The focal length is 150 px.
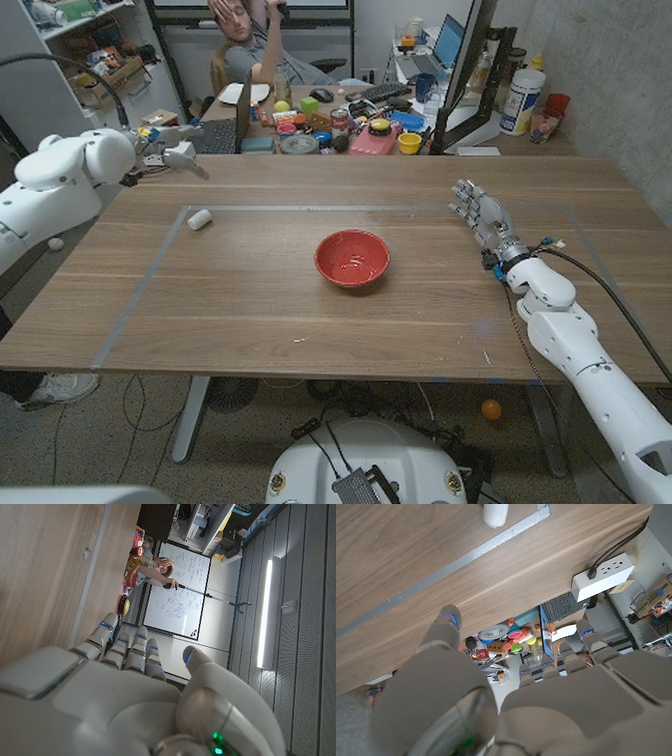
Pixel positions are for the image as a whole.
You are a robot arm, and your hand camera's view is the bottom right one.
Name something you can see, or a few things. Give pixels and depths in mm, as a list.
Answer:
- white power strip [603,574]: 404 mm
- bandage [495,514]: 214 mm

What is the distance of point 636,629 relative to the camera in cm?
178.2

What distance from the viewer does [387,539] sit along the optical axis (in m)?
0.238

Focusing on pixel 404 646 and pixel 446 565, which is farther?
pixel 404 646

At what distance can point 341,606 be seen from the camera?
0.314 m

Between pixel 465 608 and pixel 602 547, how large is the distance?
0.366 m

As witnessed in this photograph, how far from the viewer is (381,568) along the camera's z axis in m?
0.272

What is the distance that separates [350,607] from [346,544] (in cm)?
14.2

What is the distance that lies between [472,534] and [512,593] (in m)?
0.186

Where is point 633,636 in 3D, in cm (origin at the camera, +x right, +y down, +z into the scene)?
(149.4, 6.5, 173.5)

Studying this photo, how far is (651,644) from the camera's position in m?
1.584

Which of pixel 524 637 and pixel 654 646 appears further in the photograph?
pixel 654 646

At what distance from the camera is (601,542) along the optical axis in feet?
1.160

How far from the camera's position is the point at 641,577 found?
1.394m

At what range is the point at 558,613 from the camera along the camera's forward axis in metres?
0.790

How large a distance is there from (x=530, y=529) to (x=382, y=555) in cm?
24.5

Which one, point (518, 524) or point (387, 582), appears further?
point (387, 582)

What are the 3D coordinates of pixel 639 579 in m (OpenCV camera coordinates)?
(1.269, -0.429, 1.426)
